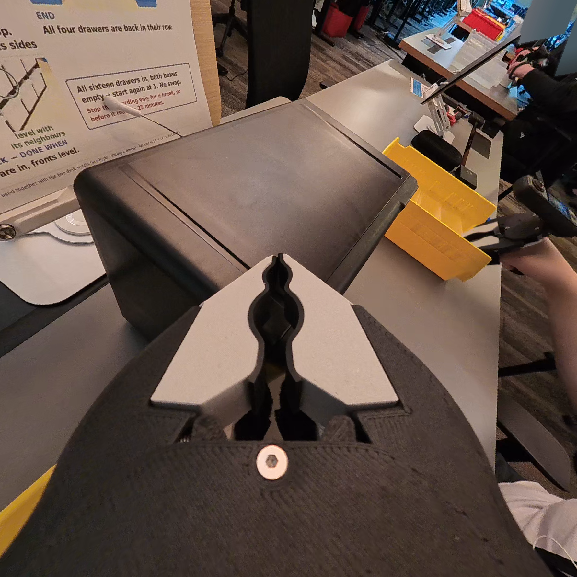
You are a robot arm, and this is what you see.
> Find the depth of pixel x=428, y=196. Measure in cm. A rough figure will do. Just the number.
65
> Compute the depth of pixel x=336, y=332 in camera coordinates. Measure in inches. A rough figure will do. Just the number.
3
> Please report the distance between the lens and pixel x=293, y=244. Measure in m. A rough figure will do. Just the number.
0.17
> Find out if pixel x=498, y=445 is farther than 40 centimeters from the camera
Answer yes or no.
Yes
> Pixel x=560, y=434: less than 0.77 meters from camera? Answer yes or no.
No
